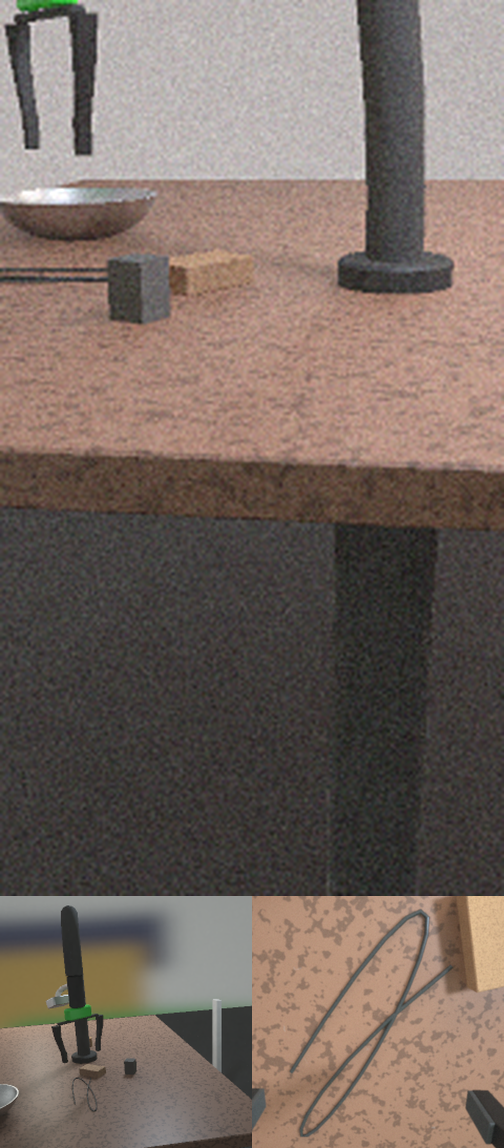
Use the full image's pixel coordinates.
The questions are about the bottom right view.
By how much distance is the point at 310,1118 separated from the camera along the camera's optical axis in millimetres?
262

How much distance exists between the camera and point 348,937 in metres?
0.217

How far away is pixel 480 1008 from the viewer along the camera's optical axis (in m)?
0.237

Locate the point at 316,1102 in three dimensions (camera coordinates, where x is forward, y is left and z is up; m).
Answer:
(0.253, 0.055, -0.072)

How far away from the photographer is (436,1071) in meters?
0.252

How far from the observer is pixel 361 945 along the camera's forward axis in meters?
0.219

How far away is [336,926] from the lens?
0.215m

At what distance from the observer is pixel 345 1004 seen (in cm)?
23.2

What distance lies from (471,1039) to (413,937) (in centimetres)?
9.7

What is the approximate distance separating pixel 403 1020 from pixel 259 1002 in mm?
118

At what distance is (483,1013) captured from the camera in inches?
9.38

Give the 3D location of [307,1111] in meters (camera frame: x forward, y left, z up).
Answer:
(0.257, 0.065, -0.082)
